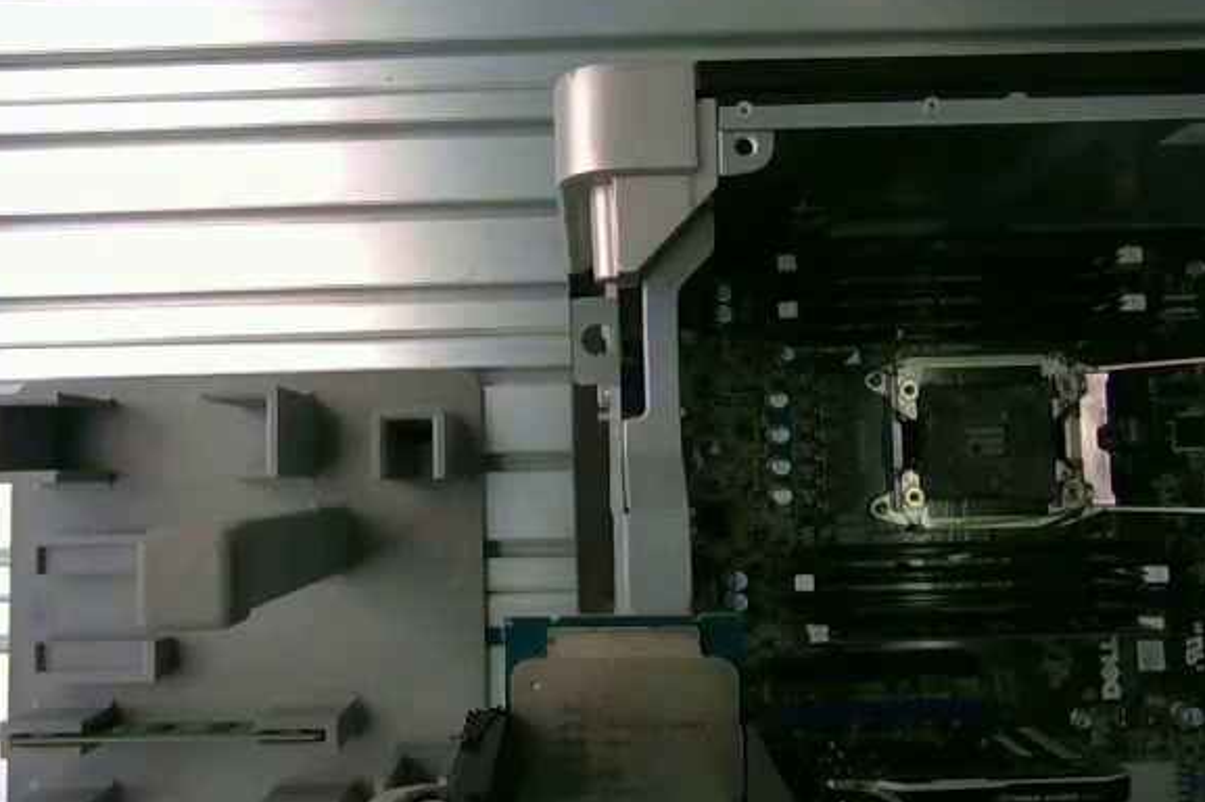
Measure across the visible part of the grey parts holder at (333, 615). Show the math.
Actual span ≈ 21.7 cm
Edges: (11, 612), (483, 598)
Apparent span = √((483 - 11)² + (612 - 598)²) = 472 px
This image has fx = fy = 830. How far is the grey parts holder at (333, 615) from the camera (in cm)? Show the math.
Depth = focal length × actual span / apparent span = 830 × 21.7 / 472 = 38.2 cm
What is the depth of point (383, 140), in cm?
39.3
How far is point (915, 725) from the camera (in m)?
0.332
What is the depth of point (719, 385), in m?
0.364
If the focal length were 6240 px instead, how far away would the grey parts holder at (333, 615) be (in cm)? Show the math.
Depth = focal length × actual span / apparent span = 6240 × 21.7 / 472 = 286.9 cm
